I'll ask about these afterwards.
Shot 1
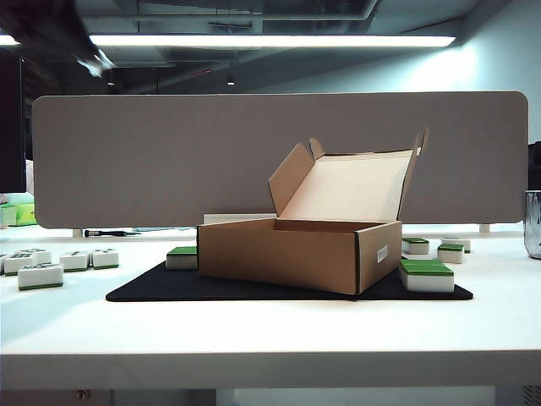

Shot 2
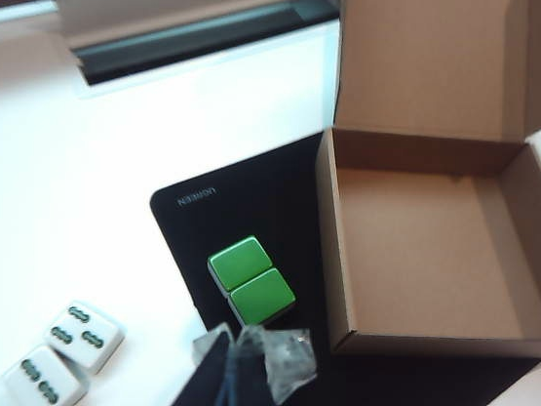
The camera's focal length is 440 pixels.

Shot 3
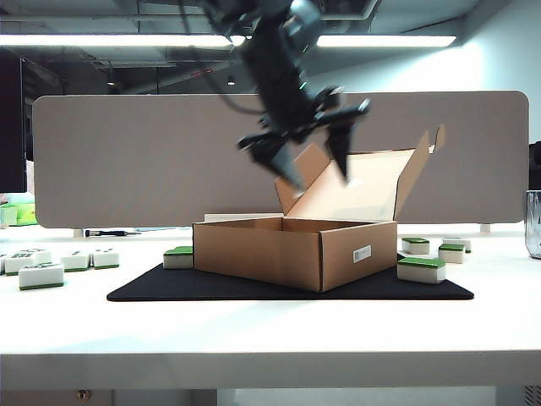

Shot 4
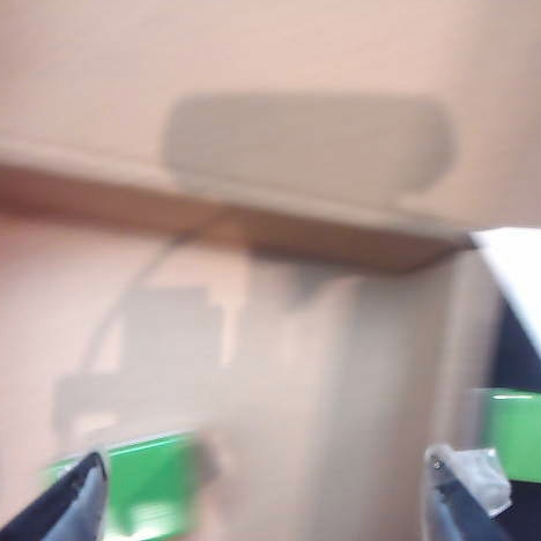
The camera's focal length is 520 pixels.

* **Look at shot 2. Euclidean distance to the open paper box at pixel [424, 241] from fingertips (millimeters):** 352
